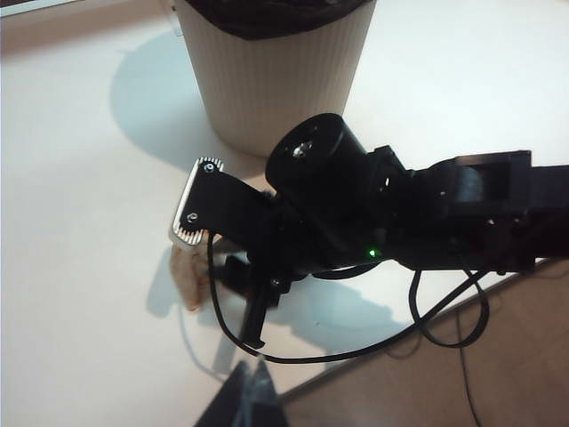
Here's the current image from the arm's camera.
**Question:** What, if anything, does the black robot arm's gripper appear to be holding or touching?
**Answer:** A small, crumpled-looking tan object

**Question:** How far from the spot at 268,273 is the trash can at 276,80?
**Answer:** Roughly 196 mm in a straight line.

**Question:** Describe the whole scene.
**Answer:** A black robot arm with a cable and a small green light reaches in from the right over a white surface. A light-colored ribbed bin with a black liner stands behind it, and a small tan object lies near the arm's gripper. A brownish floor is visible at the lower right.

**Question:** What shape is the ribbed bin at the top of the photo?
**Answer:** It is round, narrowing toward its base.

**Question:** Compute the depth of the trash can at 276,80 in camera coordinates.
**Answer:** Estimated at 402 mm.

